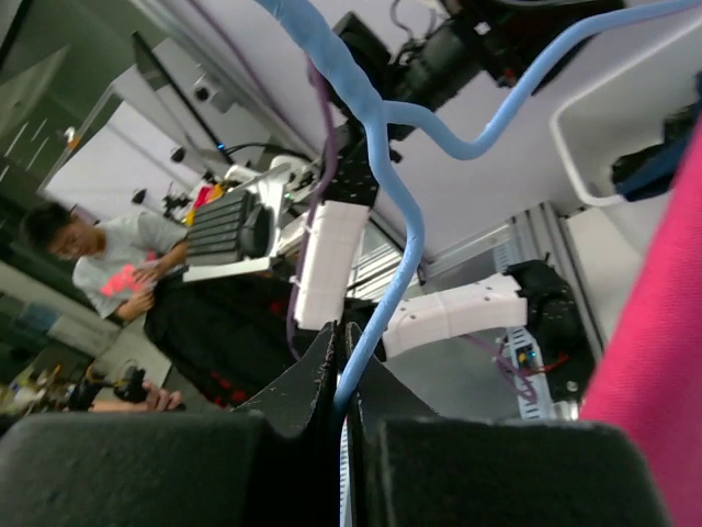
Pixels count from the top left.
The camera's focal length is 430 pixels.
Out of point (302, 132) and point (56, 55), which one is the farther away?
=> Point (56, 55).
Is point (599, 71) or point (17, 63) the nearer one?
=> Point (599, 71).
Depth reading at point (372, 177)? In centimeters, please.
=> 42.8 centimeters.
More than 900 centimeters between the camera and point (80, 346)? (Y/N)
=> N.
